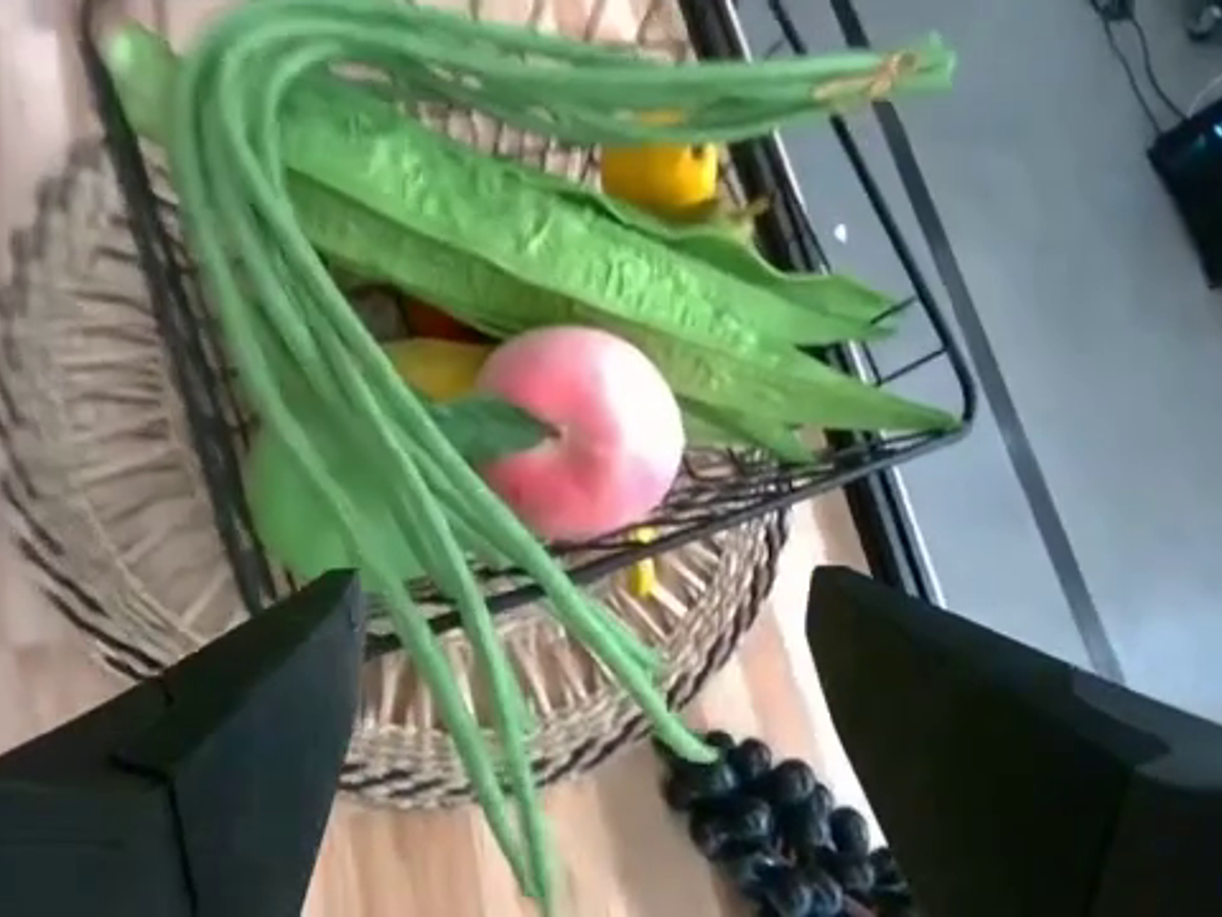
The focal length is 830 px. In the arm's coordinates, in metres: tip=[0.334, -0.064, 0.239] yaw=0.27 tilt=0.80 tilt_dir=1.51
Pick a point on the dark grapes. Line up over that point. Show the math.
Dark grapes: pixel (787, 826)
Going straight down, the gripper lands at: (351, 720)
Error right in the image ≈ 0.181 m
Error up in the image ≈ -0.040 m
Image right, in the arm's axes = (cos(yaw), sin(yaw)) = (cos(0.27), sin(0.27)) = (0.964, 0.267)
Image up, in the arm's axes = (-sin(yaw), cos(yaw)) = (-0.267, 0.964)
Move = error right * image right + error up * image up = 0.181 * (0.964, 0.267) + (-0.040) * (-0.267, 0.964) = (0.185, 0.010) m
Target = tip + move = (0.334, -0.064) + (0.185, 0.010) = (0.519, -0.054) m
Distance to move = sqrt(0.185^2 + 0.010^2) = 0.185 m
Lined up before moving (within 0.02 m)? 0.185 >= 0.02, so no
